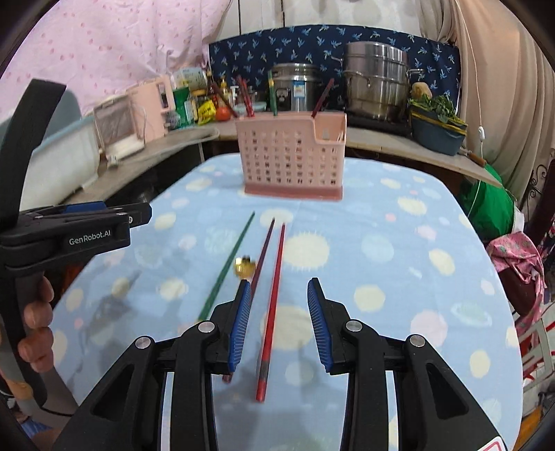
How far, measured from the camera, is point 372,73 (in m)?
0.56

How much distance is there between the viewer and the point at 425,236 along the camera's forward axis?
0.28 m

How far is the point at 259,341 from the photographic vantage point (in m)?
0.19

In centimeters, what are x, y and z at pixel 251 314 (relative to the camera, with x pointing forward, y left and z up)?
(21.4, 2.9, -8.5)

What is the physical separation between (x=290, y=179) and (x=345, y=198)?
0.345 feet

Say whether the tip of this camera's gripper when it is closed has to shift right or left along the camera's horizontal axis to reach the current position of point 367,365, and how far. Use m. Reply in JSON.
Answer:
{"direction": "right", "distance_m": 0.027}

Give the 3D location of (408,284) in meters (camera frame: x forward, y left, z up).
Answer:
(0.220, -0.155, -0.062)

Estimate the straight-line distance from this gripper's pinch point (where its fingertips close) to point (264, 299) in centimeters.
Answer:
10.6

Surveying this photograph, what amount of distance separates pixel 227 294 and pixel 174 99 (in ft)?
2.86

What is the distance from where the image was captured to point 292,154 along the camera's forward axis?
1.107 feet

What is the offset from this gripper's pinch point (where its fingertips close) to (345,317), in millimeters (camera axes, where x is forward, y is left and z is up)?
(-44, -28, 0)

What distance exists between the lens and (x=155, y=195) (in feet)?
2.13

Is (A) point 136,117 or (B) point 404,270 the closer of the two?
(B) point 404,270

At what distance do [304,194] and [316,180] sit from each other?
1.37 inches

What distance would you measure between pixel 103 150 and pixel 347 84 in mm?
950

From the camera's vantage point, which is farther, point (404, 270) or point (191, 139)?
point (191, 139)

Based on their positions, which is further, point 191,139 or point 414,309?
point 191,139

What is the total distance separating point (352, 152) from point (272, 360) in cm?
60.9

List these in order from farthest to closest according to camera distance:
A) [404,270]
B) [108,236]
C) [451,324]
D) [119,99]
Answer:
1. [119,99]
2. [404,270]
3. [451,324]
4. [108,236]

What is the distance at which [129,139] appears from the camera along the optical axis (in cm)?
54.3

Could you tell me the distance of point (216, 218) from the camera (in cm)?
35.3

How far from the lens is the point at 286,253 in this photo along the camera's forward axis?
279mm

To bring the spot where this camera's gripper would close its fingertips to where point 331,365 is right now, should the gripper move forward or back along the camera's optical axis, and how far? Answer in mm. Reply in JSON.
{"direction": "back", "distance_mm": 66}

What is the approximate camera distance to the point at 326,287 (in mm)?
234

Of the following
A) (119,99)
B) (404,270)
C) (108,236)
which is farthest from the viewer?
(119,99)

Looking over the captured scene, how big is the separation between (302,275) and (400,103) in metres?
0.81

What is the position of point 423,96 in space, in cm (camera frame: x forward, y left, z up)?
(50.7, -50.3, 47.7)
